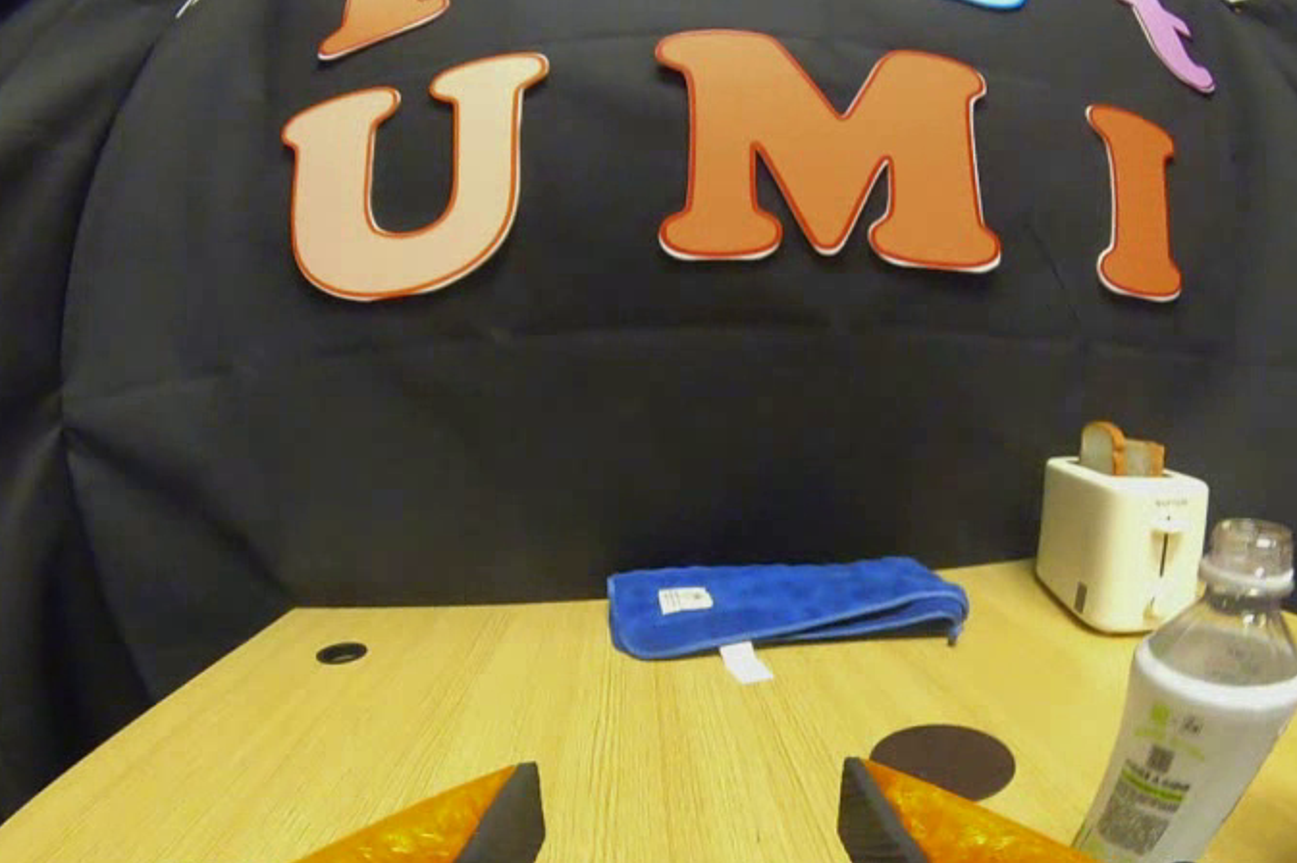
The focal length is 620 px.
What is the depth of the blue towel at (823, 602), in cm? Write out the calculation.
True size: about 34.5 cm
Opposite edges: (609, 616), (963, 594)
Size in pixels = sqrt((963 - 609)^2 + (616 - 594)^2) = 355 px
Depth = focal length * true size / size in pixels = 620 * 34.5 / 355 = 60.3 cm
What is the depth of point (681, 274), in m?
0.580
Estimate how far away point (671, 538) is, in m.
0.674
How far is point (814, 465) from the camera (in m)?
0.646
